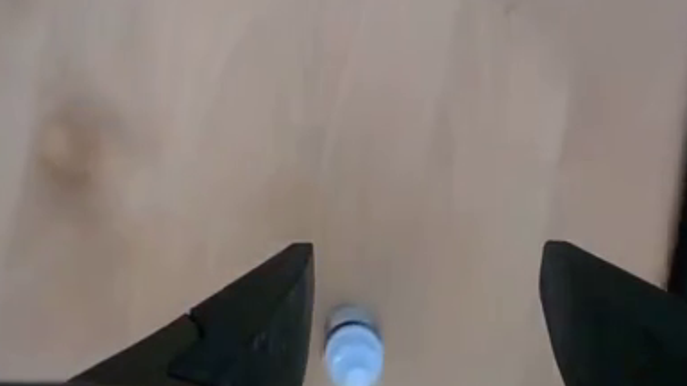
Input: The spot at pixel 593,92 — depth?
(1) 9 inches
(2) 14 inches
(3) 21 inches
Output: 1
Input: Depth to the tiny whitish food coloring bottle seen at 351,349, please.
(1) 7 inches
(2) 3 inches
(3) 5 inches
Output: 1
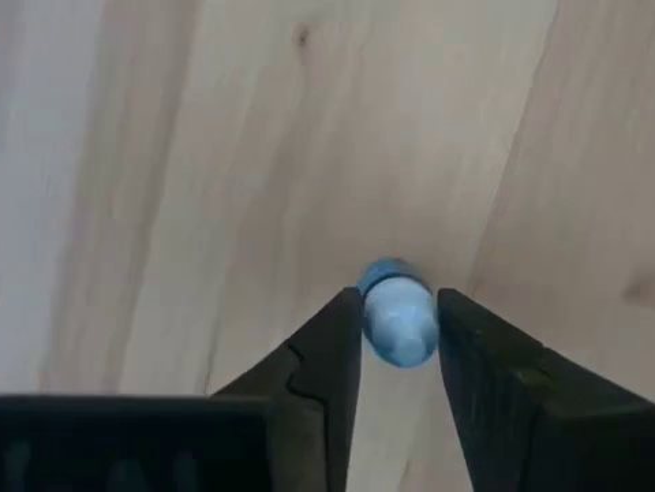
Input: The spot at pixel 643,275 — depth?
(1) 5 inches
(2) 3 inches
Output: 1
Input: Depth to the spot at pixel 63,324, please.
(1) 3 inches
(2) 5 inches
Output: 2
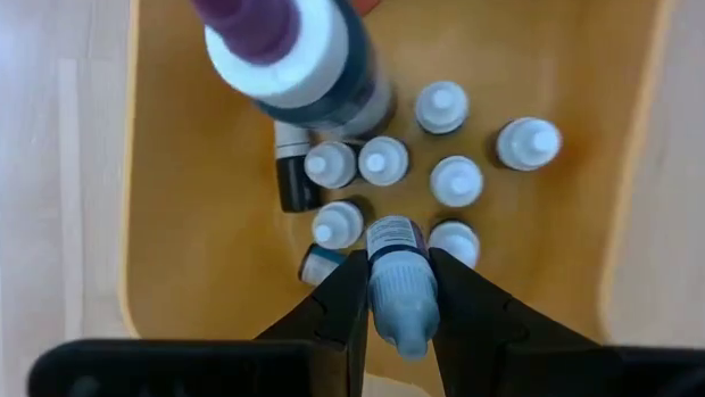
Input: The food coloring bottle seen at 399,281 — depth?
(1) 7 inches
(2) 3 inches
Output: 2
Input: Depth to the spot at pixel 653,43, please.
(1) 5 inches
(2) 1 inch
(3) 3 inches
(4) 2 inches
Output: 1
